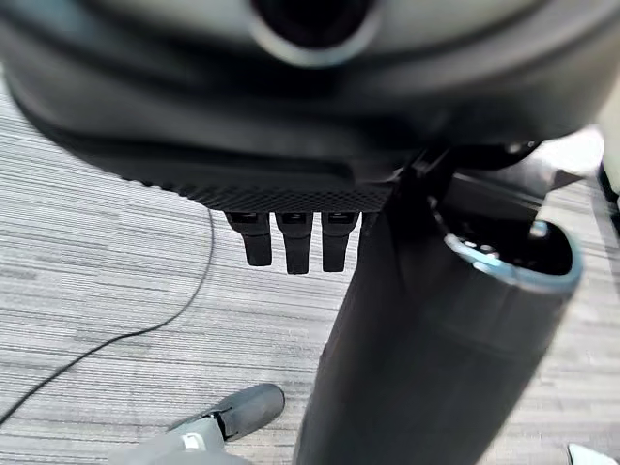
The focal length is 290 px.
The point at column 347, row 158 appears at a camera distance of 59 millimetres.
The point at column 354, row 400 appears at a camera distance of 84 millimetres.
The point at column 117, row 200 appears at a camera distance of 594 millimetres.
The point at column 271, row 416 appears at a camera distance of 539 millimetres.
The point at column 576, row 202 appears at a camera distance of 926 millimetres.
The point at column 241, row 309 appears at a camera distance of 597 millimetres.
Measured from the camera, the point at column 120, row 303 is 551 millimetres away.
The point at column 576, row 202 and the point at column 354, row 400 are 1167 millimetres apart.
